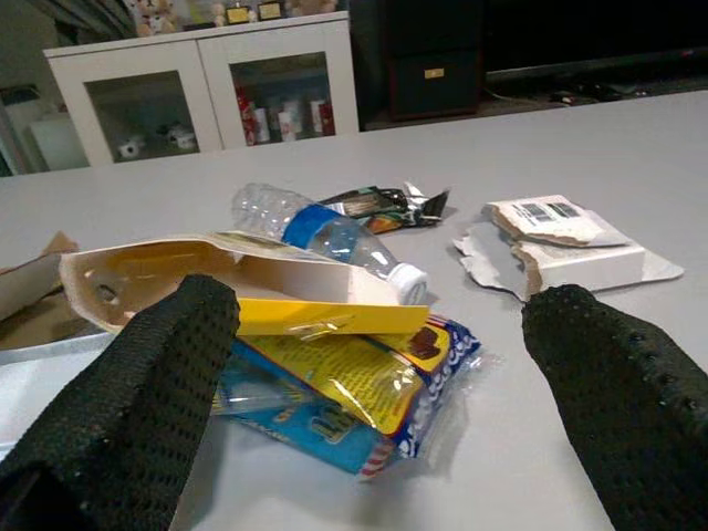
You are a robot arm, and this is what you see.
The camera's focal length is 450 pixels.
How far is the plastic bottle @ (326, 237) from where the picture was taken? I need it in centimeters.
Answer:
26.9 cm
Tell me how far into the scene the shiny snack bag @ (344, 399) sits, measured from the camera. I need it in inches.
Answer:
6.3 in
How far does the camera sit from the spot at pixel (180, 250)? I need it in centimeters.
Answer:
19.0 cm
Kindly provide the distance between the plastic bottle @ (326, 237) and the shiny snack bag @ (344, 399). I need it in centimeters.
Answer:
12.7 cm
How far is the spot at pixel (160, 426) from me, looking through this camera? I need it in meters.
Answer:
0.067 m
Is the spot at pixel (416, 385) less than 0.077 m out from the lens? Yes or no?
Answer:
no
